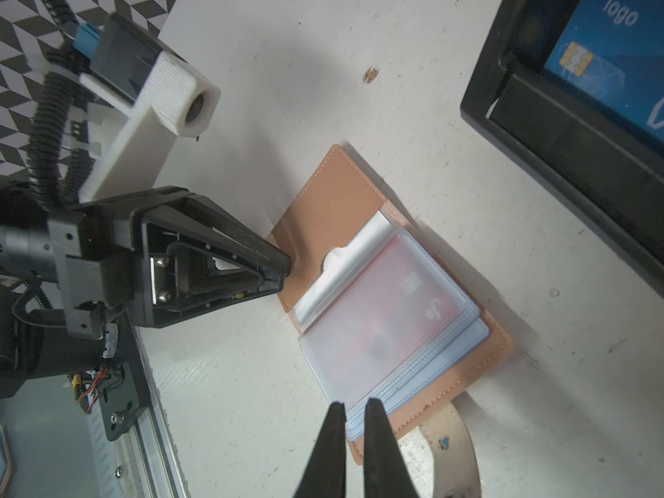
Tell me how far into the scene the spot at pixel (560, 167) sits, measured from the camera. About 10.7cm
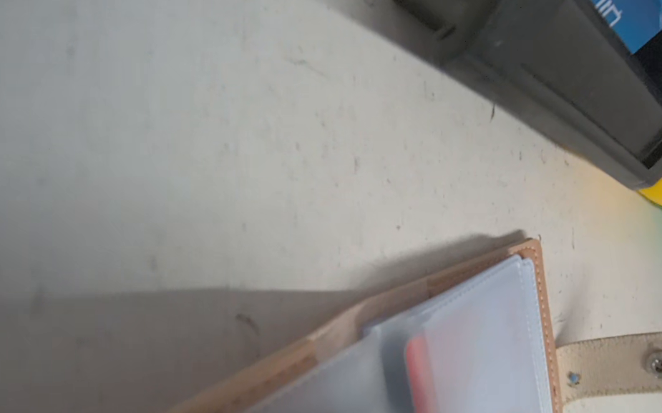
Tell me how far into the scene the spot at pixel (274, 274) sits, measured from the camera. About 9.3cm
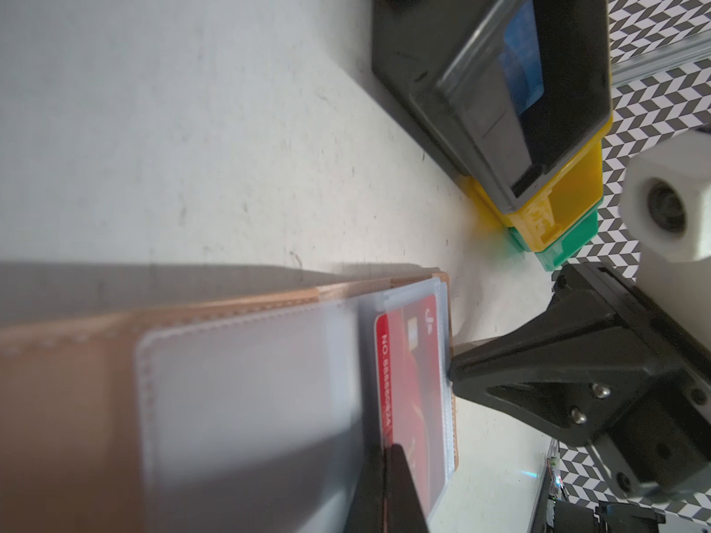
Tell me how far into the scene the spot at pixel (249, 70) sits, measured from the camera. About 7.1cm
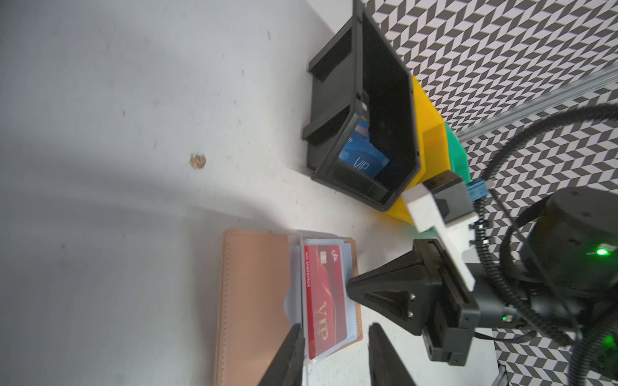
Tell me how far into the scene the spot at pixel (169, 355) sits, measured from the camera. About 13.0cm
